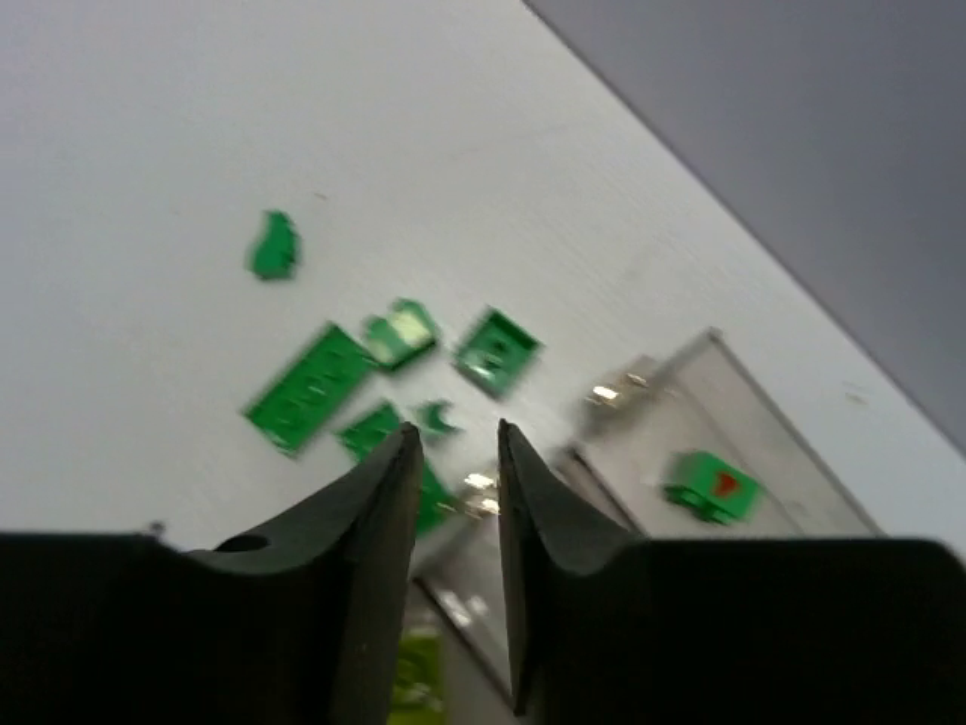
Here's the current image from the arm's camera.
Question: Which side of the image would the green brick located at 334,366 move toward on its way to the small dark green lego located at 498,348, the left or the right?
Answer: Right.

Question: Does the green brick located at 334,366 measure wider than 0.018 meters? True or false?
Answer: True.

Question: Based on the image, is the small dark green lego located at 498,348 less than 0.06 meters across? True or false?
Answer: True.

